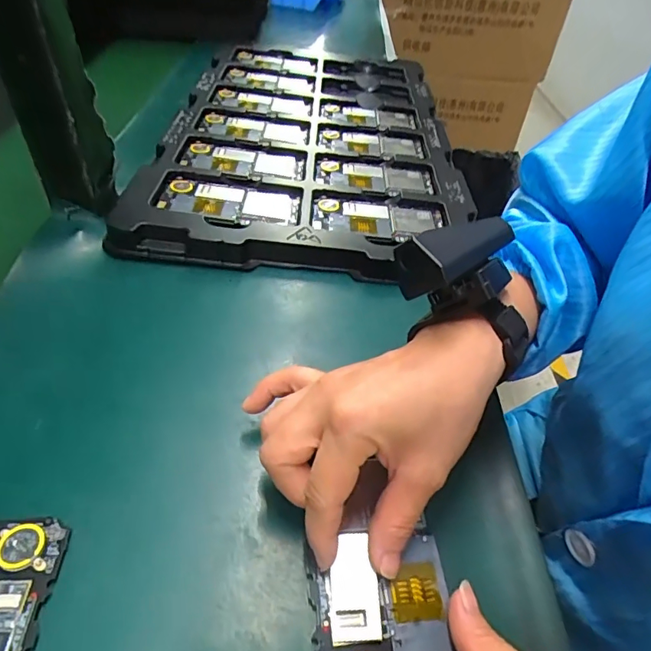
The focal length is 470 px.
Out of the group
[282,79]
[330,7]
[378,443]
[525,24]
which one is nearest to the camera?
[378,443]

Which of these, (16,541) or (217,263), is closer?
(16,541)

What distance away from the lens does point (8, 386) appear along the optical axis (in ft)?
0.94

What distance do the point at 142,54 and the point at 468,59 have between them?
3.567ft

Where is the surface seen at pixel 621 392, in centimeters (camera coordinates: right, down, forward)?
(13.5, 3.1, 21.3)

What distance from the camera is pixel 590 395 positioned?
0.764 feet

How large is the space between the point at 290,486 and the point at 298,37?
1060 mm

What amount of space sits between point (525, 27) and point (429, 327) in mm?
1584

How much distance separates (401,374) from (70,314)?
245mm

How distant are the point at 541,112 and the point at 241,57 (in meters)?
1.28

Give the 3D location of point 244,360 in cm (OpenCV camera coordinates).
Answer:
(-5.8, 2.5, 33.3)

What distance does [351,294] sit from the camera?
0.39 m

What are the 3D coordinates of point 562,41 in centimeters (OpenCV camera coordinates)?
(72.9, -87.3, 143.2)

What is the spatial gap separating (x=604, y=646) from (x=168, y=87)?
0.73 meters

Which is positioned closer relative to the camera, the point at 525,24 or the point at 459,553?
the point at 459,553

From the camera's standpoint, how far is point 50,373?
0.30 m

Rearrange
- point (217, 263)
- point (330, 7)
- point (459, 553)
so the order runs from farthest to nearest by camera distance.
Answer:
point (330, 7)
point (217, 263)
point (459, 553)

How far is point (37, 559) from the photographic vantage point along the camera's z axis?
0.719 ft

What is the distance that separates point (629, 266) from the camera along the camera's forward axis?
0.736 feet

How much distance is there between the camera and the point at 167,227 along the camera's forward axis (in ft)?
1.26

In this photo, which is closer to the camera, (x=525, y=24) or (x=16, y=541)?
(x=16, y=541)

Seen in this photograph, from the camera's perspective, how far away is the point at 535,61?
4.892 feet

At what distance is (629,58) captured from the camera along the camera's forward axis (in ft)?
4.82
